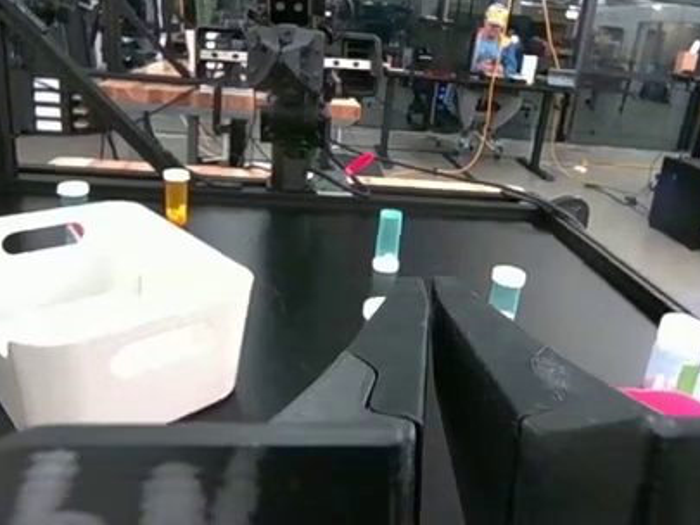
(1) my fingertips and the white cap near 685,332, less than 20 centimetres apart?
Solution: no
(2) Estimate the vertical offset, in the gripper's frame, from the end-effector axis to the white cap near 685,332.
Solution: 16.5 centimetres down
